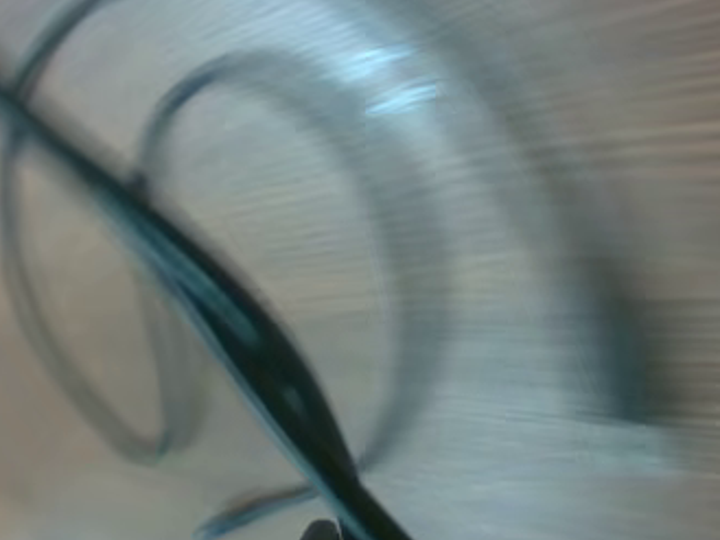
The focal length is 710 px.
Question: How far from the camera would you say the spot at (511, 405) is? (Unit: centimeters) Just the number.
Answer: 17.9

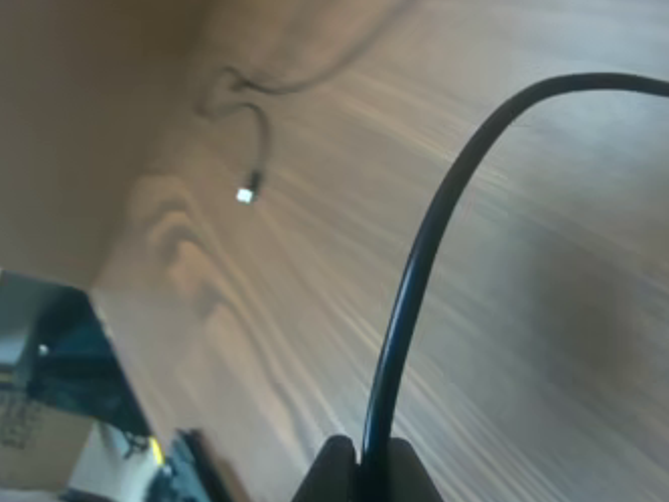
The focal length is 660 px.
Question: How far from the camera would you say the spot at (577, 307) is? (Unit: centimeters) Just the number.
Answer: 37.7

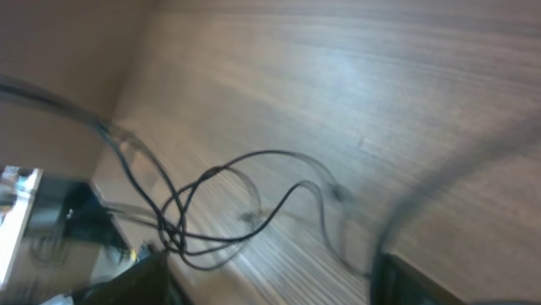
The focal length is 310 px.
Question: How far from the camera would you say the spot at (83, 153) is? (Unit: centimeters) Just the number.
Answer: 87.0

